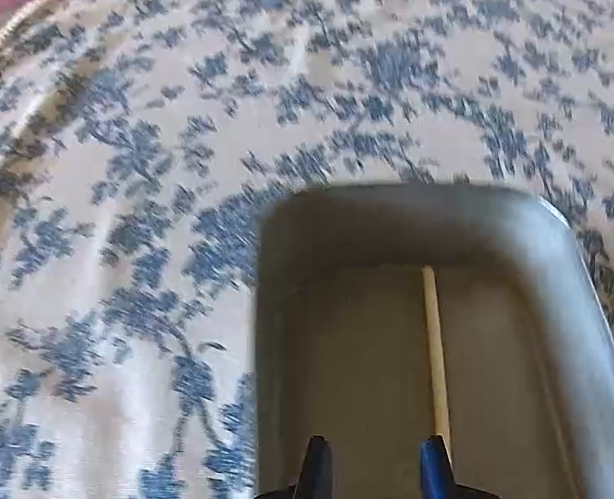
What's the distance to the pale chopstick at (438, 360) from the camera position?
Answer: ~20.0 centimeters.
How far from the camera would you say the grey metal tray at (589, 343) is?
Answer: ~16.1 centimeters.
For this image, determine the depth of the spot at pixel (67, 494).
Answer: ~17.0 centimeters.
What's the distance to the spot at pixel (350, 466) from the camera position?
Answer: ~17.3 centimeters.
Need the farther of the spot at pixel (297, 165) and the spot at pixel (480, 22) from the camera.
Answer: The spot at pixel (480, 22).
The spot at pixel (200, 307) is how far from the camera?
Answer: ~22.5 centimeters.
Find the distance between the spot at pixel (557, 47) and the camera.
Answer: ~40.4 centimeters.
